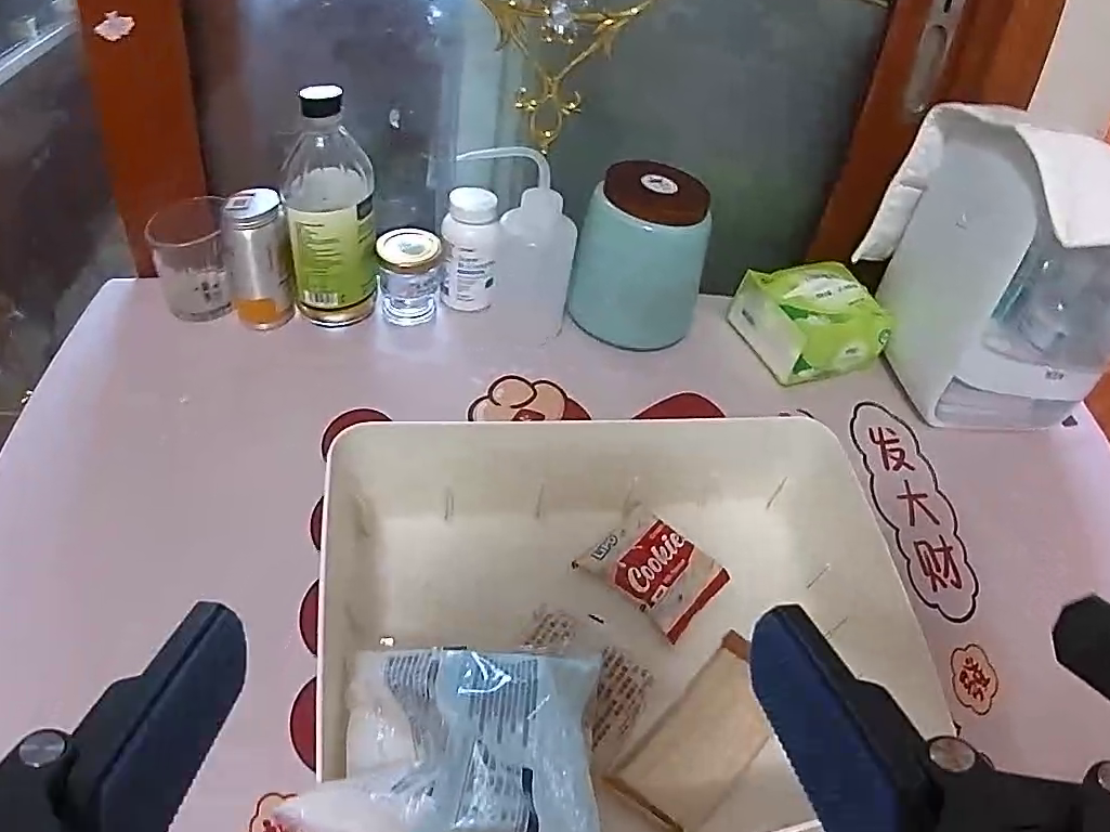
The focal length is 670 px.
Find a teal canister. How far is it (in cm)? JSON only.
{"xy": [647, 225], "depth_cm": 47.6}
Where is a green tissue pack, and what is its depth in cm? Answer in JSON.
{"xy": [809, 324], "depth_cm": 51.2}
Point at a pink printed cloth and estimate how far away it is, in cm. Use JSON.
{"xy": [159, 475], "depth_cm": 43.8}
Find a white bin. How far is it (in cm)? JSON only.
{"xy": [454, 529], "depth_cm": 42.6}
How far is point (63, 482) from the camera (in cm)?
42.4
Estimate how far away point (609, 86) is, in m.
0.51
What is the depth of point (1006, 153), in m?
0.36
